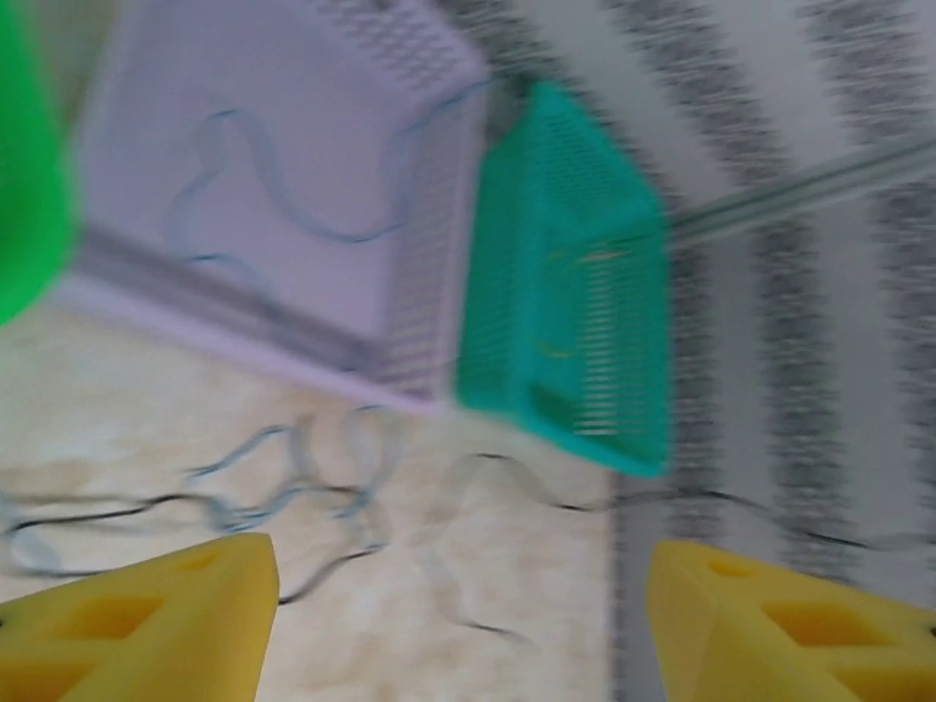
**What left-right and up-down translation of the end effector aligns it with the green basket @ <34, 204>, leaving depth alone (cm)? Answer in a sentence.**
Pointing the fingers straight at the green basket @ <34, 204> calls for a shift of 17.9cm to the left and 2.5cm up.

**How deep is the green basket @ <34, 204> relative to the fingertips, in the gripper's pointing direction (cm)? Answer in a sentence.**
Projected onto the approach axis, the distance from the fingertips to the green basket @ <34, 204> comes to 17.1cm.

